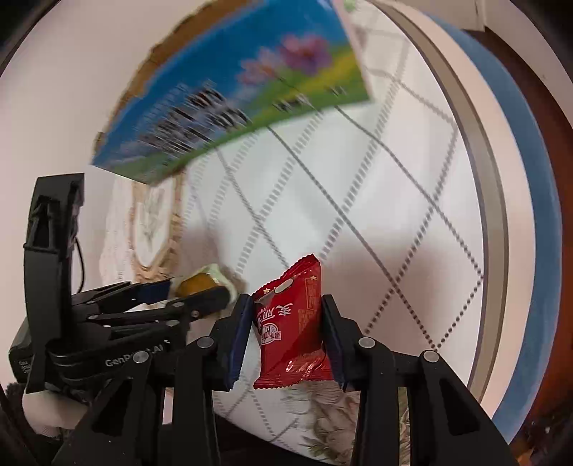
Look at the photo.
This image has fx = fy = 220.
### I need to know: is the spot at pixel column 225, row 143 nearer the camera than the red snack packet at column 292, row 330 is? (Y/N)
N

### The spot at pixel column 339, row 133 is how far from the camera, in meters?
The camera is 0.165 m from the spot at pixel column 339, row 133.

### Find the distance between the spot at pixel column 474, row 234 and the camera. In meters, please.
Roughly 0.109 m from the viewpoint.

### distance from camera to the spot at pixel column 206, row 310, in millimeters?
Somewhere near 143 mm.

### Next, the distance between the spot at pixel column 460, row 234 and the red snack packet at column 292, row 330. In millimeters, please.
Just about 126 mm.

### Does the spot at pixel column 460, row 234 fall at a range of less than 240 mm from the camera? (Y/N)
Y

